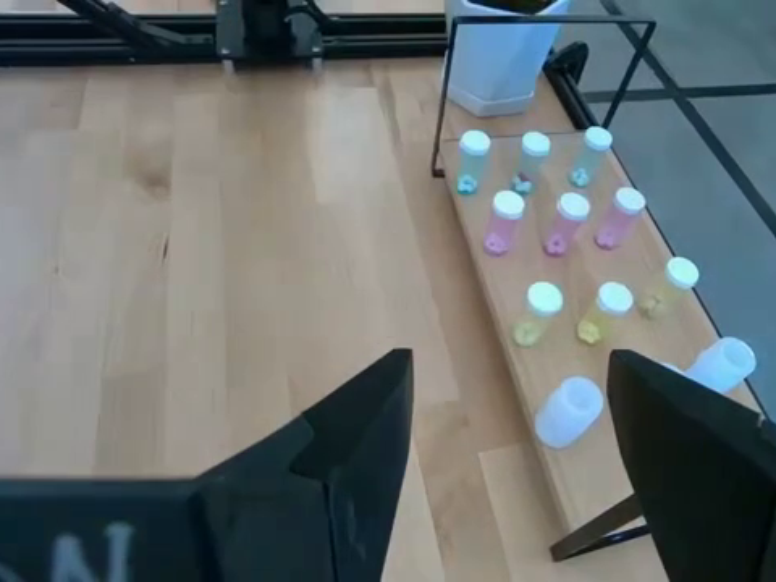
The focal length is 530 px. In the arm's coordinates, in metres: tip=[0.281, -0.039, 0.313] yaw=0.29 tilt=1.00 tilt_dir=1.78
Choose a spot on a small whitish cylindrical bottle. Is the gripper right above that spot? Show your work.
Small whitish cylindrical bottle: pixel (610, 307)
Going straight down, the gripper lands at: (413, 580)
Error right in the image ≈ 0.135 m
Error up in the image ≈ 0.172 m
Image right, in the arm's axes = (cos(yaw), sin(yaw)) = (cos(0.29), sin(0.29)) = (0.958, 0.286)
Image up, in the arm's axes = (-sin(yaw), cos(yaw)) = (-0.286, 0.958)
Move = error right × image right + error up × image up = 0.135 × (0.958, 0.286) + 0.172 × (-0.286, 0.958) = (0.080, 0.203) m
Target = tip + move = (0.281, -0.039) + (0.080, 0.203) = (0.361, 0.164) m
Length of the move = √(0.080² + 0.203²) = 0.218 m
Lined up (within 0.02 m)? 0.218 ≥ 0.02, so no
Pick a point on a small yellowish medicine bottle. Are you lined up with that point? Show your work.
Small yellowish medicine bottle: pixel (678, 280)
Going straight down, the gripper lands at: (413, 580)
Error right in the image ≈ 0.199 m
Error up in the image ≈ 0.204 m
Image right, in the arm's axes = (cos(yaw), sin(yaw)) = (cos(0.29), sin(0.29)) = (0.958, 0.286)
Image up, in the arm's axes = (-sin(yaw), cos(yaw)) = (-0.286, 0.958)
Move = error right × image right + error up × image up = 0.199 × (0.958, 0.286) + 0.204 × (-0.286, 0.958) = (0.132, 0.252) m
Target = tip + move = (0.281, -0.039) + (0.132, 0.252) = (0.413, 0.213) m
Length of the move = √(0.132² + 0.252²) = 0.284 m
Lined up (within 0.02 m)? 0.284 ≥ 0.02, so no
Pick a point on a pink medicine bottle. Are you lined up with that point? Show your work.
Pink medicine bottle: pixel (510, 204)
Going straight down, the gripper lands at: (413, 580)
Error right in the image ≈ 0.061 m
Error up in the image ≈ 0.266 m
Image right, in the arm's axes = (cos(yaw), sin(yaw)) = (cos(0.29), sin(0.29)) = (0.958, 0.286)
Image up, in the arm's axes = (-sin(yaw), cos(yaw)) = (-0.286, 0.958)
Move = error right × image right + error up × image up = 0.061 × (0.958, 0.286) + 0.266 × (-0.286, 0.958) = (-0.018, 0.272) m
Target = tip + move = (0.281, -0.039) + (-0.018, 0.272) = (0.263, 0.233) m
Length of the move = √((-0.018)² + 0.272²) = 0.273 m
Lined up (within 0.02 m)? 0.273 ≥ 0.02, so no
